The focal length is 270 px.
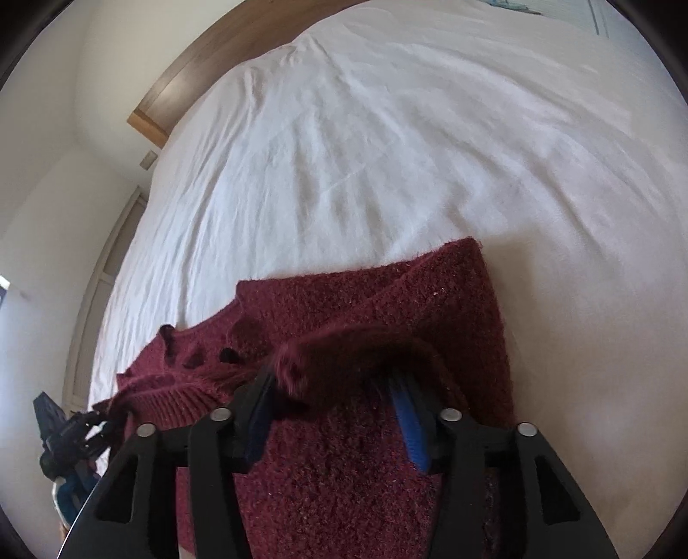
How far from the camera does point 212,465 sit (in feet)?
0.169

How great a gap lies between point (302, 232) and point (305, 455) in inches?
7.05

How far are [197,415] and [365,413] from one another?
142mm

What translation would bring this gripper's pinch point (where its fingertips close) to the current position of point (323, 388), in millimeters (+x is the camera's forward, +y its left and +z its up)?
(-34, 7, 1)

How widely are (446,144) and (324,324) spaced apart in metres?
0.180

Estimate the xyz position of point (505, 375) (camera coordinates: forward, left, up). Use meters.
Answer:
(0.094, -0.071, -0.035)

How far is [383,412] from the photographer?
112mm

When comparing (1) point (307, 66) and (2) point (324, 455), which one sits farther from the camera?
(1) point (307, 66)

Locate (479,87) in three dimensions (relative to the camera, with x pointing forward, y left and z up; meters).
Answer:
(0.195, -0.155, 0.226)

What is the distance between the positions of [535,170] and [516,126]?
0.195 feet

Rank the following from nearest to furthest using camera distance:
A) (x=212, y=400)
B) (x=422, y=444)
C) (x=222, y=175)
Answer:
(x=422, y=444) < (x=212, y=400) < (x=222, y=175)

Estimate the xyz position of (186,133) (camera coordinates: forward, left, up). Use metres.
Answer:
(0.824, 0.638, 0.669)

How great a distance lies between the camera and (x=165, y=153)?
947mm

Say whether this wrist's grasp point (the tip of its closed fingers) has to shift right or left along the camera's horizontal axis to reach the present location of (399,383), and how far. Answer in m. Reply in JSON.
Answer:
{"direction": "right", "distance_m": 0.021}

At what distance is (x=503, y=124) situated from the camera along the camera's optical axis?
0.162m

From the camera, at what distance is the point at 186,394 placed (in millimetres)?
188

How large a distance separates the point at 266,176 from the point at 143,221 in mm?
817

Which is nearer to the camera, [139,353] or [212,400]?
[212,400]

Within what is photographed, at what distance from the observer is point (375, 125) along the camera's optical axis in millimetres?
253

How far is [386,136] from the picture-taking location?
0.767 ft

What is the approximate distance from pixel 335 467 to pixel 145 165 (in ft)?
6.706

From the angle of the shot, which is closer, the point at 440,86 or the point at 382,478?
the point at 382,478

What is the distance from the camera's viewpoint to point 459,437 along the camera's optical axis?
61mm

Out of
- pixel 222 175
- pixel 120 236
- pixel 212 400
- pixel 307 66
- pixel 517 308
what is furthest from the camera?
pixel 120 236

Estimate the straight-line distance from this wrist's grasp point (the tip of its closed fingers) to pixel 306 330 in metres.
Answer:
0.042

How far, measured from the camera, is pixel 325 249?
207 mm

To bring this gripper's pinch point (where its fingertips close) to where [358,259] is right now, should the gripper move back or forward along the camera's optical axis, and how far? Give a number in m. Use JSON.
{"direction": "forward", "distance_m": 0.056}
